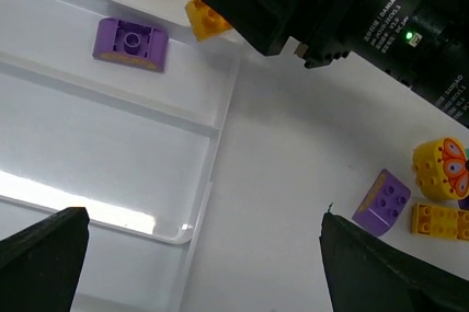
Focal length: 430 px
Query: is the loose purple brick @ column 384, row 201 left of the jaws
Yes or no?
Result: no
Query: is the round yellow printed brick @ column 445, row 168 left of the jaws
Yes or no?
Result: no
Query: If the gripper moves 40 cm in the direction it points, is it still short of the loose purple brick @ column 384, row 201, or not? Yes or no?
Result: no
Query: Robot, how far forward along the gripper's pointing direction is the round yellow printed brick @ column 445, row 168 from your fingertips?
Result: approx. 190 mm
